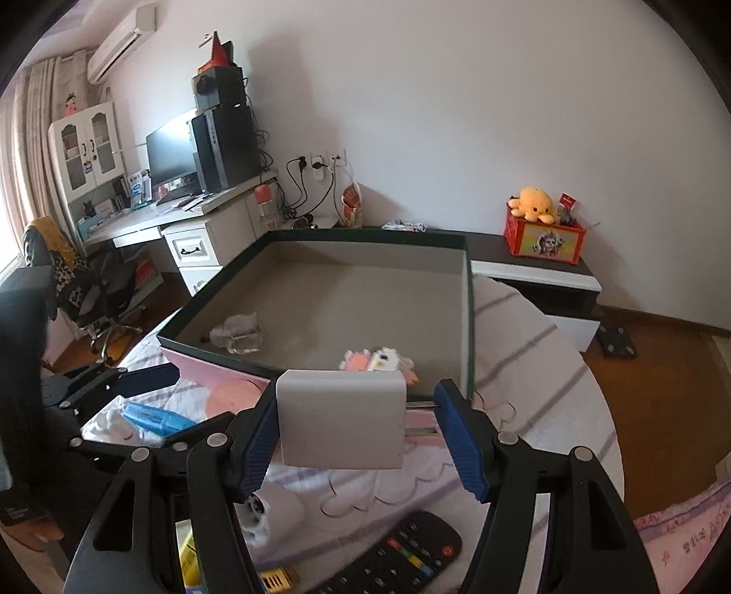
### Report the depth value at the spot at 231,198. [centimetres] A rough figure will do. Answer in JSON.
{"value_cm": 101}

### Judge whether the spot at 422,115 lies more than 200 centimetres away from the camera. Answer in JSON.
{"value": false}

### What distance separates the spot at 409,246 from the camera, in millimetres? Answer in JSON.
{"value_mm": 342}

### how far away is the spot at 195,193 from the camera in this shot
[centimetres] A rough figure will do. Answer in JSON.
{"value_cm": 109}

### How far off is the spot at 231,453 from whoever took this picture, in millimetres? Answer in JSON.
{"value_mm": 67}

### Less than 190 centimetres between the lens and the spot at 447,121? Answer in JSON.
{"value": true}

